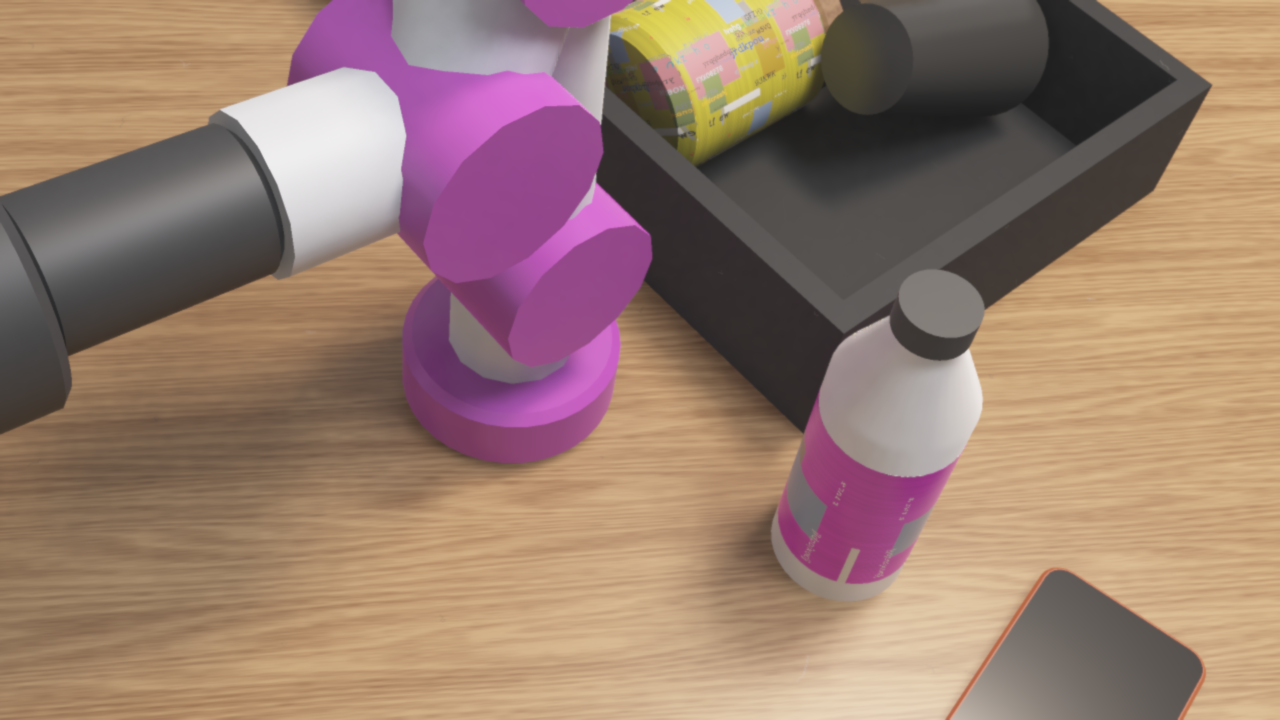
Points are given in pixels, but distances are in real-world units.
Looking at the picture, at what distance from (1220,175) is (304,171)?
21.76 inches

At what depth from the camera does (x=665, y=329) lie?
0.718m

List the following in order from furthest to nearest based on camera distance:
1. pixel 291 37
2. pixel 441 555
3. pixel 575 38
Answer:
pixel 291 37 → pixel 441 555 → pixel 575 38

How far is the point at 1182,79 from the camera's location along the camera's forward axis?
753 mm

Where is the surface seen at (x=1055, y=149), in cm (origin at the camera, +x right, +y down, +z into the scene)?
(21.8, -11.1, 81.8)

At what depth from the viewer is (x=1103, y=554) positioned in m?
0.673

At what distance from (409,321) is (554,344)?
0.083 meters

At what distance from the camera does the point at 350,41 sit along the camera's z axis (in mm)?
483

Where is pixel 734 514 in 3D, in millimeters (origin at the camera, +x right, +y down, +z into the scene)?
(40, 66, 662)

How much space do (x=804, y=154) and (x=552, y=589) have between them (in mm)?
283

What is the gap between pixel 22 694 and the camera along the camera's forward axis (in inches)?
22.74

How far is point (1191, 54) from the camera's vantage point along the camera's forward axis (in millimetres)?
884

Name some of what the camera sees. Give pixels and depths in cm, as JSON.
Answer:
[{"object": "bottle", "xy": [882, 441], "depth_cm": 55.4}]

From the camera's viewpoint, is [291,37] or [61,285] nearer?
[61,285]

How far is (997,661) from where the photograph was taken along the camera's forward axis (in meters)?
0.626

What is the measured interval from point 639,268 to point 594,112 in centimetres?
9.0

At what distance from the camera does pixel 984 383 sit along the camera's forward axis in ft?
2.368
